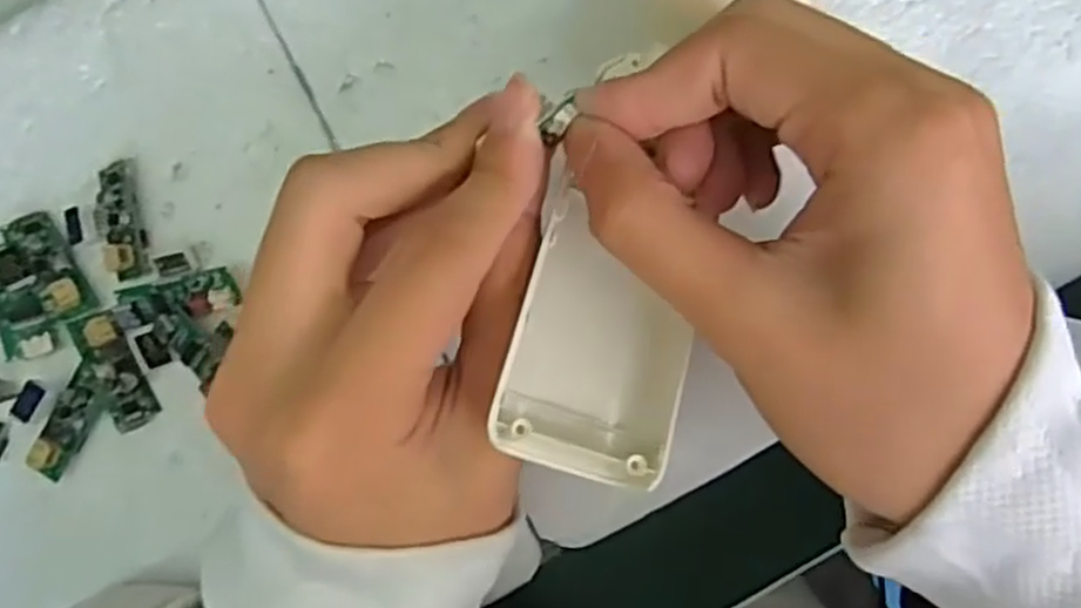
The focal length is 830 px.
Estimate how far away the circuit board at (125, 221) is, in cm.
27.3
